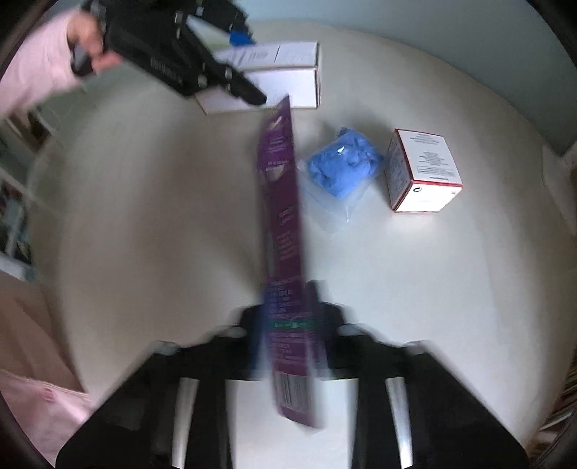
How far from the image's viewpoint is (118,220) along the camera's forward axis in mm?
180

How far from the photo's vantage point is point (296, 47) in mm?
153

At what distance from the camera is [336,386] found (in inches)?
4.61

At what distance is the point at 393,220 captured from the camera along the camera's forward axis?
0.492 feet

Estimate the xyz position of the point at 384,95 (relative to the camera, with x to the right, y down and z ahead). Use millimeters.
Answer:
(106, -159, 199)

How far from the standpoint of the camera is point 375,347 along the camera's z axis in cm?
6.8

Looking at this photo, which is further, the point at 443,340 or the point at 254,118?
the point at 254,118

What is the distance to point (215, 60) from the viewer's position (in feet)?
0.352

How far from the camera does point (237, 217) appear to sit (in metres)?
0.164

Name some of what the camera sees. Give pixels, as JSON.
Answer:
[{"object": "pink sleeve", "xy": [42, 66]}]

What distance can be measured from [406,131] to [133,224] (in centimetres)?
24.7

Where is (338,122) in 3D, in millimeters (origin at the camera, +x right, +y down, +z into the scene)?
(45, -107, 187)

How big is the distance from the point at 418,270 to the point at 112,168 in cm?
35.4

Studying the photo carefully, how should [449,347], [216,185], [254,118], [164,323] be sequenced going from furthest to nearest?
[254,118] > [216,185] > [164,323] > [449,347]

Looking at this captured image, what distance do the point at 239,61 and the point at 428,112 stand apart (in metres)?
0.207

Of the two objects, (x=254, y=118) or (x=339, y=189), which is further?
(x=254, y=118)

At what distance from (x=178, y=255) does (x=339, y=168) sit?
13.8 cm

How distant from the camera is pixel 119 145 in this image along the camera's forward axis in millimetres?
225
